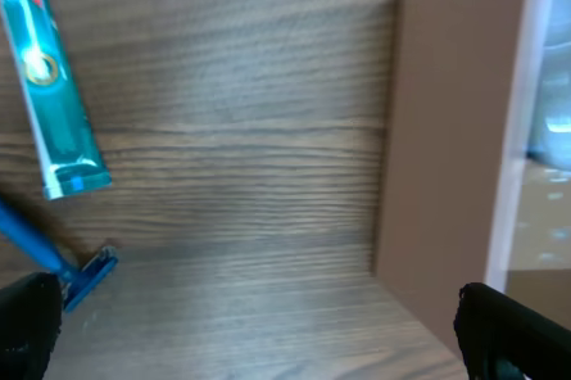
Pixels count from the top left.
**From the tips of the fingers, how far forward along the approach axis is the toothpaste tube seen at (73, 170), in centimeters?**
12.5

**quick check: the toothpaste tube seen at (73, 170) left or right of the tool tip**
left

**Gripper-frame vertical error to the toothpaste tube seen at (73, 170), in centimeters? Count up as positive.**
-3.6

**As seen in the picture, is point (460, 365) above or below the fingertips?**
below

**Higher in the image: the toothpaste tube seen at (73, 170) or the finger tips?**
the toothpaste tube seen at (73, 170)

